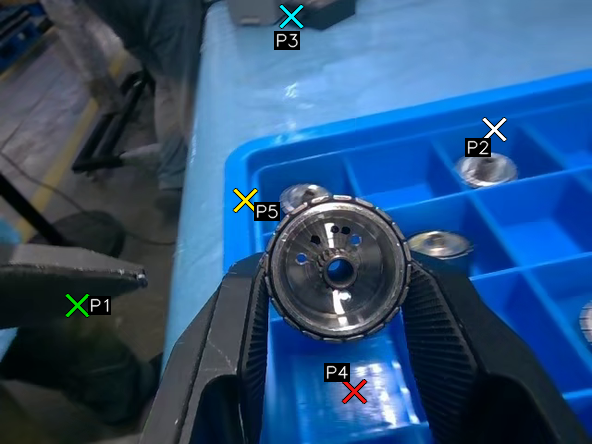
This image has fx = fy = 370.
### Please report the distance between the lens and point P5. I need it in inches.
7.4 inches.

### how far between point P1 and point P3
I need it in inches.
19.4 inches.

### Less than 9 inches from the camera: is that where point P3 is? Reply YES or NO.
NO.

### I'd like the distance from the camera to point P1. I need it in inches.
4.4 inches.

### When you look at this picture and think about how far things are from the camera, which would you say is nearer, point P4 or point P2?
Point P4.

